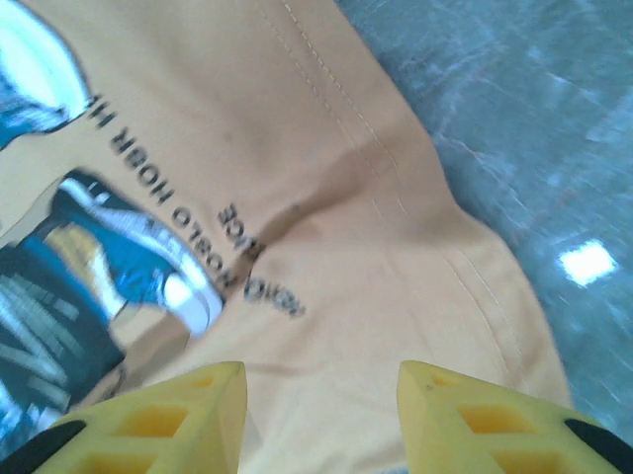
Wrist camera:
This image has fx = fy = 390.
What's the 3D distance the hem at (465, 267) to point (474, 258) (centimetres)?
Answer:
0.4cm
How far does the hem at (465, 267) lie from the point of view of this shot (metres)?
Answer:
0.128m
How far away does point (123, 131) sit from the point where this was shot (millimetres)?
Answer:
133mm
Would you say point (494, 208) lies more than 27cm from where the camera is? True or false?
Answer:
false
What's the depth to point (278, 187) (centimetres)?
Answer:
13.0cm
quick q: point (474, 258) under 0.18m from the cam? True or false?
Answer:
true
